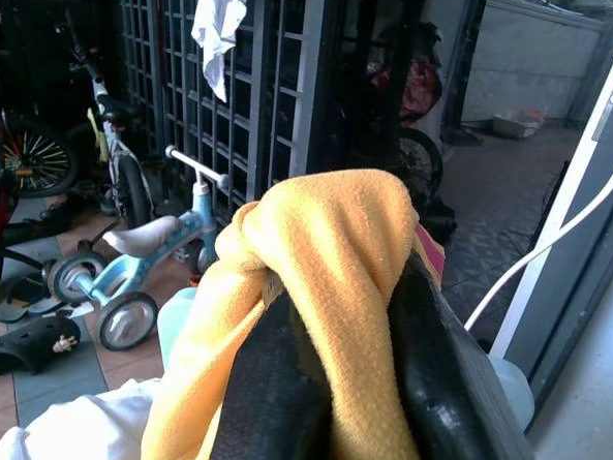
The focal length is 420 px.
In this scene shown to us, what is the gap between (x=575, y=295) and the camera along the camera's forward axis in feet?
2.004

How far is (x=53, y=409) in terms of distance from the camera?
0.306m

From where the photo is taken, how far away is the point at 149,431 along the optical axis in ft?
0.341

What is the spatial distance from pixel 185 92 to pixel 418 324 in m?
1.599

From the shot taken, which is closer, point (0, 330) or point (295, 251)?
point (295, 251)

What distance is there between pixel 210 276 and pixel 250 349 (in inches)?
1.60

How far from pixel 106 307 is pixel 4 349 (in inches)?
9.60

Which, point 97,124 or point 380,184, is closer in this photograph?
point 380,184

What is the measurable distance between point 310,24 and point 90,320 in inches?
40.08

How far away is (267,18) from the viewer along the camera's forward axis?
1017 millimetres

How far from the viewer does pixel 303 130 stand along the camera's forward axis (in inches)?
41.59

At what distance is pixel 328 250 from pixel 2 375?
1.304m

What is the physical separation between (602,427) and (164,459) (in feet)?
2.613

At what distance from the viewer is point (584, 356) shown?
65.9 centimetres

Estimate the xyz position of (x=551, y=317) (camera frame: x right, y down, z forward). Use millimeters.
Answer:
(380, 136, 640)

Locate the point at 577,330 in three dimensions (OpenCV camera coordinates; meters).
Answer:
(0.409, 0.151, 0.624)

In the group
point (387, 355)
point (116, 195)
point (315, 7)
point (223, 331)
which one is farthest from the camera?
point (116, 195)

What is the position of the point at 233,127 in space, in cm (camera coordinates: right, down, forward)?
(-22.5, -31.7, 130.2)

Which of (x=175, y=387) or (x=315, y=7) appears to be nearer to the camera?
(x=175, y=387)

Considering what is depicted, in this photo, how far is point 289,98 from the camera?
3.618ft

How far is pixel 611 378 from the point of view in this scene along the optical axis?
63.4 centimetres

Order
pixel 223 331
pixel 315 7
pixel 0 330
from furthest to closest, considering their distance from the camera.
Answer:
pixel 0 330
pixel 315 7
pixel 223 331

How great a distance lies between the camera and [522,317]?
680mm
